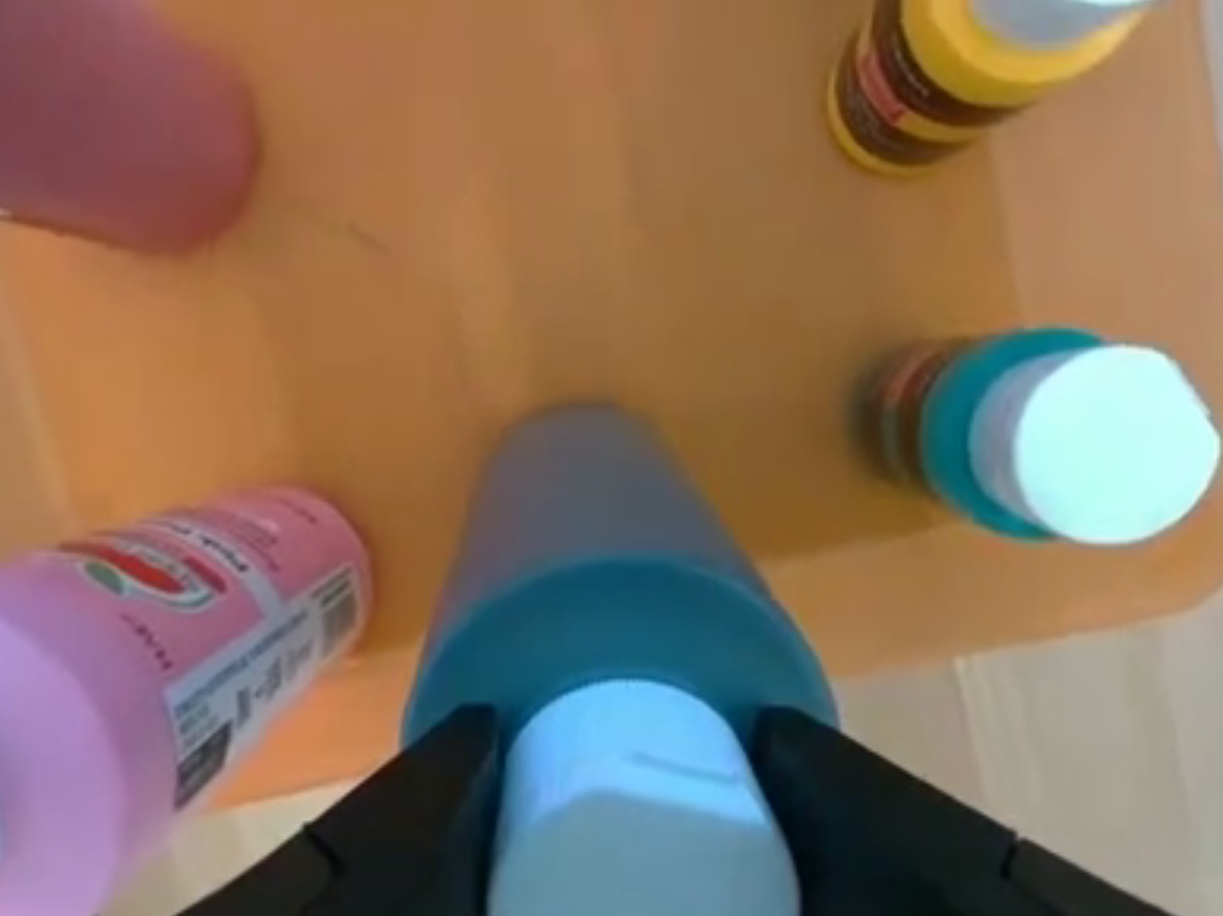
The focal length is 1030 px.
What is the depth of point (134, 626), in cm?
13.9
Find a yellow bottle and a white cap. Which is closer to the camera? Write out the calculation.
Yellow bottle: at (955, 55), depth ~ 15.4 cm
White cap: at (639, 873), depth ~ 8.4 cm
Comparison: 8.4 < 15.4
Closer to the camera: white cap
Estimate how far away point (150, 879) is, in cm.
27.6
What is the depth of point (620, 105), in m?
0.228
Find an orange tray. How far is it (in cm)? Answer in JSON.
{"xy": [564, 219], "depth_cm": 23.4}
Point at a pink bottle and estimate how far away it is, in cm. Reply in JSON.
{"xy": [71, 674], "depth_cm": 12.2}
